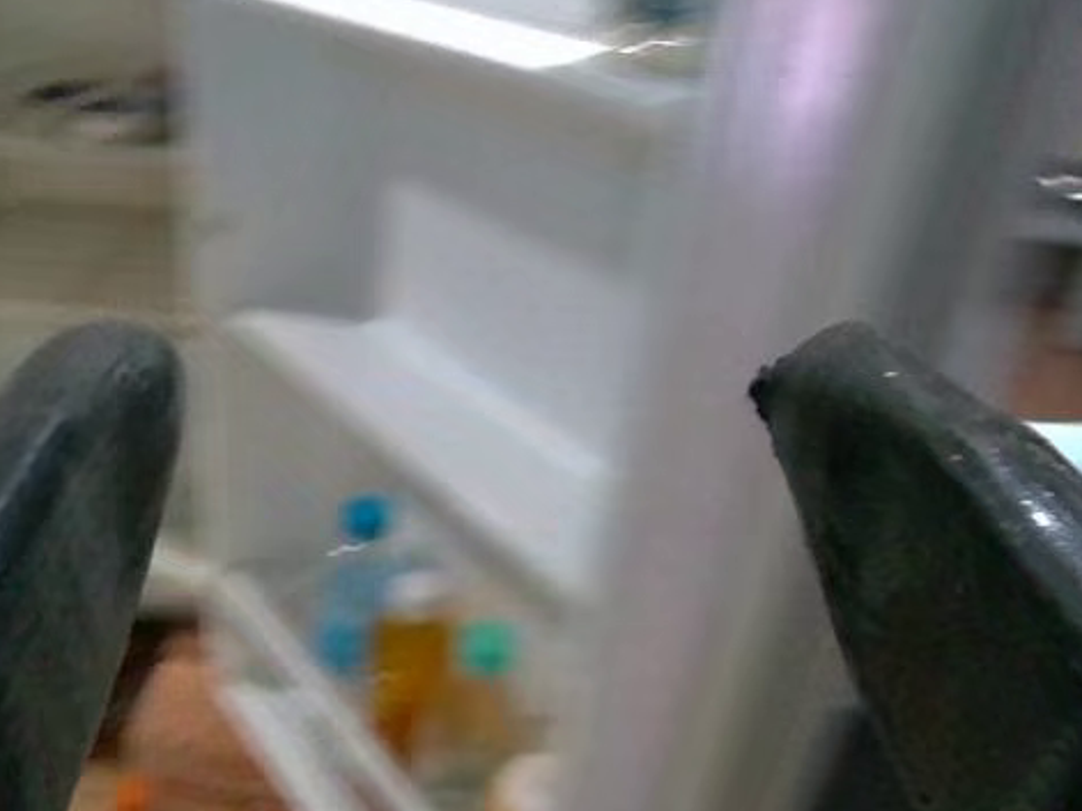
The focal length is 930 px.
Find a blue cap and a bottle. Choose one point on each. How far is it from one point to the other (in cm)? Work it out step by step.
Blue cap: at (361, 513), depth ≈ 58.8 cm
Bottle: at (414, 632), depth ≈ 54.1 cm
Gap across the image ≈ 6.9 cm
Depth gap = 58.8 − 54.1 = 4.7 cm
Total distance = √(gap across the image² + depth gap²) = √(6.9² + 4.7²) = 8.3 cm
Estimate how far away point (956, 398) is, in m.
0.078
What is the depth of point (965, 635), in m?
0.069
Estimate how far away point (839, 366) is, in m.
0.090
